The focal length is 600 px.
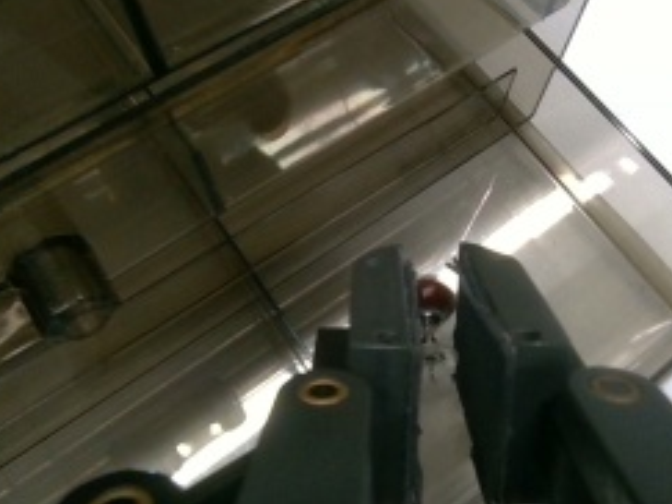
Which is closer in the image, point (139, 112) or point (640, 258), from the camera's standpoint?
point (139, 112)

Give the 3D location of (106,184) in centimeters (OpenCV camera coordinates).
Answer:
(-2.8, -0.8, 7.6)

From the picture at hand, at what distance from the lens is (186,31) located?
2.59 inches

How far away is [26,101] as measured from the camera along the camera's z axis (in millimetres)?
59

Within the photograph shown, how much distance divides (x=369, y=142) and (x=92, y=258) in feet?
0.25

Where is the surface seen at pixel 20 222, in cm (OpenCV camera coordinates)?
(-3.6, -0.3, 7.1)

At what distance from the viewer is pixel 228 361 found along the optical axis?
0.13 m

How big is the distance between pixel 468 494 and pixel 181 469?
0.06 meters

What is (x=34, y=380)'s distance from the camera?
0.396ft

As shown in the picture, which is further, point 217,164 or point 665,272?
point 665,272

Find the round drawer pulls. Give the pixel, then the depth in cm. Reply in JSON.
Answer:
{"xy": [64, 289], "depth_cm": 7.5}

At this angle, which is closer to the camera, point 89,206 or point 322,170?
point 89,206

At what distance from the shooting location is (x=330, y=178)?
138 millimetres

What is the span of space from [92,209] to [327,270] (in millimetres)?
64

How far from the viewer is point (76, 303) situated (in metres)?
0.07

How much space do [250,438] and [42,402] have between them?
0.04 meters

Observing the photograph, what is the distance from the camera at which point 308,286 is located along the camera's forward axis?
13.2 centimetres

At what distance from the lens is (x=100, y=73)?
0.06 metres
